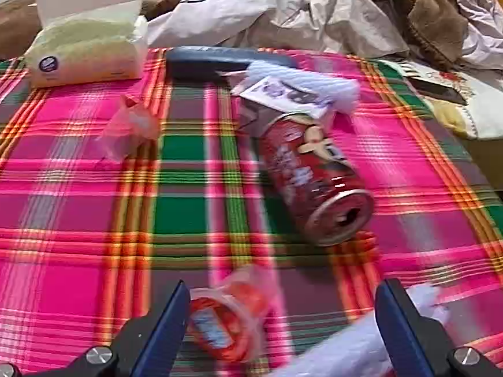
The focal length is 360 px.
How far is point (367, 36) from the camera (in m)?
0.784
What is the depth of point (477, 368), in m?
0.069
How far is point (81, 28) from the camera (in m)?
0.311
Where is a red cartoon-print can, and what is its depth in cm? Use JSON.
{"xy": [326, 197], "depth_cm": 19.9}
